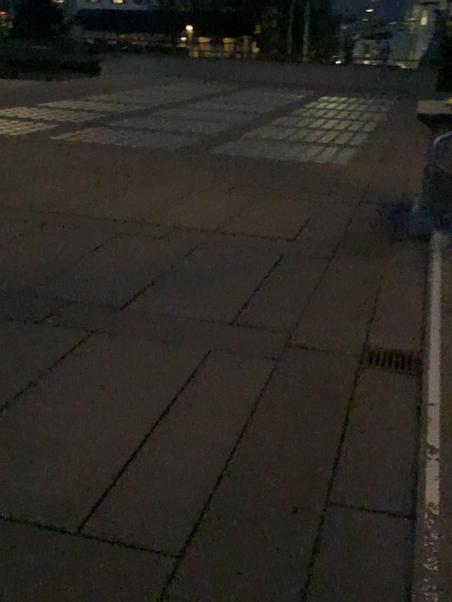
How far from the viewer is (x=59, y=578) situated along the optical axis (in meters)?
2.48

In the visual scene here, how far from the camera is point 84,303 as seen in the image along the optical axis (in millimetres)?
4792

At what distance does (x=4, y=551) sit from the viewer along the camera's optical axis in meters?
2.59

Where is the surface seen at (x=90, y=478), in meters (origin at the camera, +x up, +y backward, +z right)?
(-0.71, -3.01, -0.54)

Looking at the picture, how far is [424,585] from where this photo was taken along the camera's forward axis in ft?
7.80

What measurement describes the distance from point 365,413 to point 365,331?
1.05 meters

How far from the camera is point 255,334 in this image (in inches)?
176

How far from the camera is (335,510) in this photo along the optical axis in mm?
2881

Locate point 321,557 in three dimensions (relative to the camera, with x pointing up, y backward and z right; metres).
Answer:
(-0.89, -2.62, 0.33)

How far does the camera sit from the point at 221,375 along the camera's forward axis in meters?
3.94

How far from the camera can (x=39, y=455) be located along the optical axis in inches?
124

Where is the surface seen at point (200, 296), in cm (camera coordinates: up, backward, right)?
(3, -499, -17)

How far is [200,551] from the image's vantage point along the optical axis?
8.65ft

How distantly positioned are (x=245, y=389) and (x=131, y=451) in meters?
0.80
